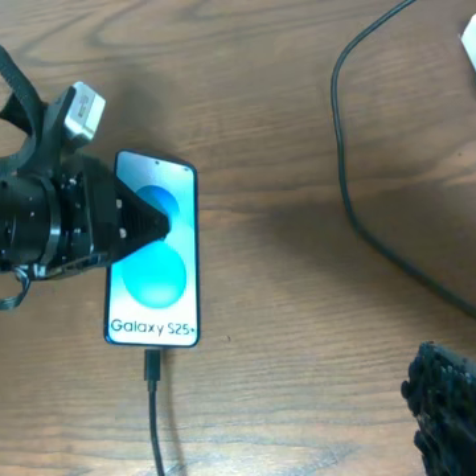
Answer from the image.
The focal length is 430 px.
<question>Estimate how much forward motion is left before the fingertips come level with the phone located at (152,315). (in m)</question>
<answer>0.204 meters</answer>
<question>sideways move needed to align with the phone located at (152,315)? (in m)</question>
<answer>0.026 meters left</answer>
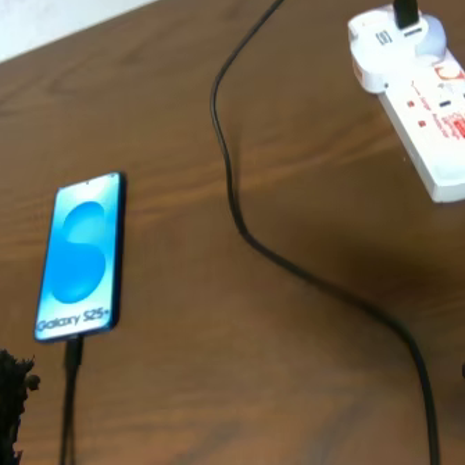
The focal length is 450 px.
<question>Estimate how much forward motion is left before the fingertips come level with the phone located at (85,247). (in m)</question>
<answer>0.271 meters</answer>
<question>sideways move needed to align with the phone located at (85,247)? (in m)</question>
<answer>0.126 meters left</answer>
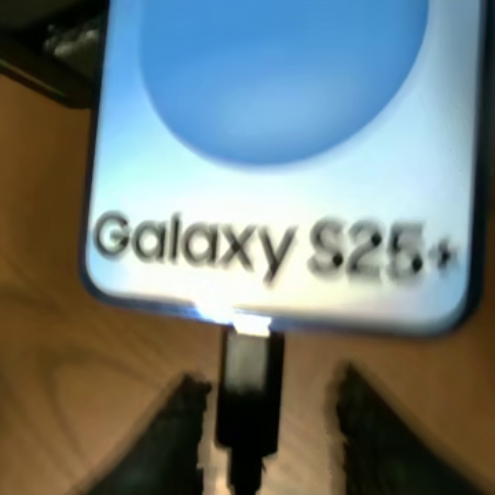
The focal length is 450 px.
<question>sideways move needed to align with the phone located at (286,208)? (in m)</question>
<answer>0.005 meters right</answer>
